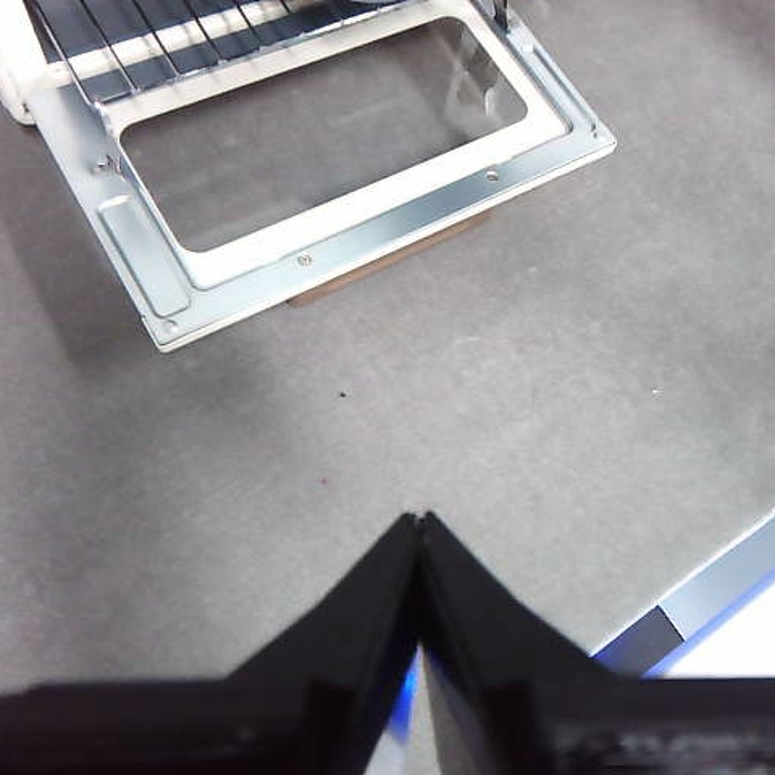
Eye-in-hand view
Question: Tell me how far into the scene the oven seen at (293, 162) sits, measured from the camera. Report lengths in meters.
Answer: 0.45 meters

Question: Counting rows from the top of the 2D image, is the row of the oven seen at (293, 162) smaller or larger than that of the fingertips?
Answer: smaller

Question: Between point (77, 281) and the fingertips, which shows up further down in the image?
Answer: the fingertips

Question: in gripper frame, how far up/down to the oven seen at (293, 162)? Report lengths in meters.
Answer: 0.04 meters up

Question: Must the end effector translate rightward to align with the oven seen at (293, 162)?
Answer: no

